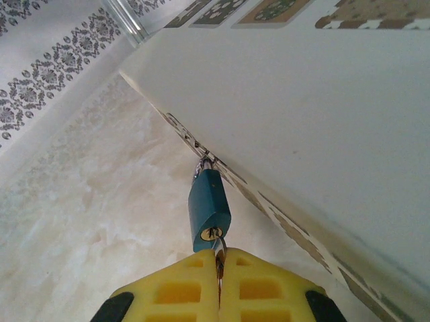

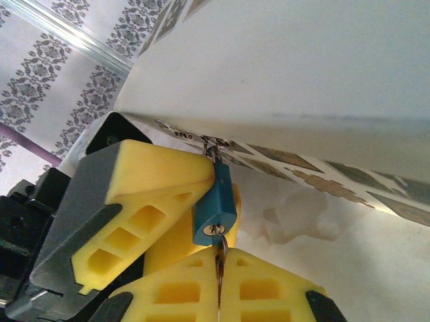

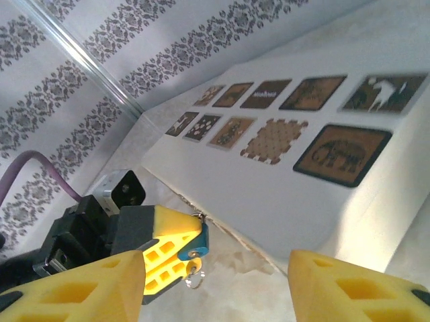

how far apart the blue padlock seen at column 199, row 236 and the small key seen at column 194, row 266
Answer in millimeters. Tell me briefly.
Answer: About 30 millimeters apart.
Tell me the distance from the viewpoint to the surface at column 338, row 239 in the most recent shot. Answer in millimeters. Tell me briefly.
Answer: About 116 millimeters from the camera.
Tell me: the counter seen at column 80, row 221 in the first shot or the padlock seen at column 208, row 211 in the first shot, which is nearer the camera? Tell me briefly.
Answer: The padlock.
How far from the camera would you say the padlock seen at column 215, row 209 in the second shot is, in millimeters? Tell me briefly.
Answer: That's 91 millimeters.
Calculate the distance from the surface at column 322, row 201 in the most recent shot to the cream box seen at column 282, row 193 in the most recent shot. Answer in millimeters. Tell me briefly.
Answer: About 24 millimeters.
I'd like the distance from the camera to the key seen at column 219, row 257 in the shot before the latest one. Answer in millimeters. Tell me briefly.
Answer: The depth is 83 millimeters.
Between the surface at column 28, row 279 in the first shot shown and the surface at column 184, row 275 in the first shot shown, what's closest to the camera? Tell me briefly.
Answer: The closer one is the surface at column 184, row 275 in the first shot shown.
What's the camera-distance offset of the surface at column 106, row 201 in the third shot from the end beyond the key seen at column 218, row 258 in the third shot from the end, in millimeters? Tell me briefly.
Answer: That's about 163 millimeters.
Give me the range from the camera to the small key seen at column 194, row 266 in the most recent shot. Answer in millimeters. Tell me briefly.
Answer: Depth: 213 millimeters.
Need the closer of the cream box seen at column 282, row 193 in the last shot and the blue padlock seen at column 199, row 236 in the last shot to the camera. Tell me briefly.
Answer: The cream box is closest.
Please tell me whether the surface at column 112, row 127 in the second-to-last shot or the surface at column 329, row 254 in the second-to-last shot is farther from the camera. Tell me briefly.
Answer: My answer is the surface at column 112, row 127 in the second-to-last shot.
